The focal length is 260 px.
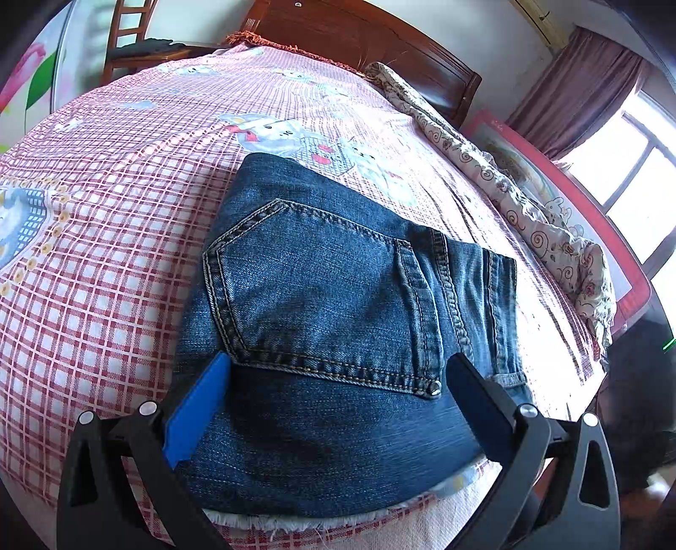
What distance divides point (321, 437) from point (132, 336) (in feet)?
0.327

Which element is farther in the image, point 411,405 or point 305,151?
point 305,151

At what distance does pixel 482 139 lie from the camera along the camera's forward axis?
58.40 inches

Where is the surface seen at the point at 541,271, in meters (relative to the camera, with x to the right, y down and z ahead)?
(0.524, -0.031, 0.519)

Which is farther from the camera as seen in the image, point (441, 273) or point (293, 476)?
point (441, 273)

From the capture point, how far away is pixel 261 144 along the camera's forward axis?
0.254 m

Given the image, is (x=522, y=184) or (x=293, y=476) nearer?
(x=293, y=476)

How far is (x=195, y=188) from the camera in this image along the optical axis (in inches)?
6.65

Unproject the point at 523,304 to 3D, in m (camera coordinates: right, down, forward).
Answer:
(0.294, 0.033, 0.334)

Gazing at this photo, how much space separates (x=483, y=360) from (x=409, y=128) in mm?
949

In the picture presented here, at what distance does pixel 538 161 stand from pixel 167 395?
183.0 centimetres

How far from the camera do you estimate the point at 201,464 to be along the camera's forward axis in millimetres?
70

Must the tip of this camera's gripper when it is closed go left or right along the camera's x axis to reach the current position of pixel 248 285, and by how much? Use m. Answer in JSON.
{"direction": "left", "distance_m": 0.041}

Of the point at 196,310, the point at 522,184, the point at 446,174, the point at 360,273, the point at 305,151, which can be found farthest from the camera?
the point at 522,184

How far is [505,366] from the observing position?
0.165 m

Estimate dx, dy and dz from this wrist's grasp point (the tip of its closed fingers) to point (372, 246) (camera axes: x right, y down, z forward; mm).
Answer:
(22, -59, 36)

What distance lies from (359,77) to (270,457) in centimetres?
148.0

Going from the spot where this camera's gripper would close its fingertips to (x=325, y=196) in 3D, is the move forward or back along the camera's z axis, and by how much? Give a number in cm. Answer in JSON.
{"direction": "forward", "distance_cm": 4.3}

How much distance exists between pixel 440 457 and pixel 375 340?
0.072m

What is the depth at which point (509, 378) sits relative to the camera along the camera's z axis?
0.160 m

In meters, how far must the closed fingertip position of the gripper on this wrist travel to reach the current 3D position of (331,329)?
0.020

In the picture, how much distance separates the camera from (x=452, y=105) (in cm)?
157.8

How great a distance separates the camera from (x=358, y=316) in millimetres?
128

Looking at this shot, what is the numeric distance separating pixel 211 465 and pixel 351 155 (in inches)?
15.05

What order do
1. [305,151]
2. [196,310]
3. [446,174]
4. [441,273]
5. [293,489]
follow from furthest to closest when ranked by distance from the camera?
[446,174], [305,151], [441,273], [196,310], [293,489]

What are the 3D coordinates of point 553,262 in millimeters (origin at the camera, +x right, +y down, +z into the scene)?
(618, -63, 555)

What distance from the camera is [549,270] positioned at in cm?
56.6
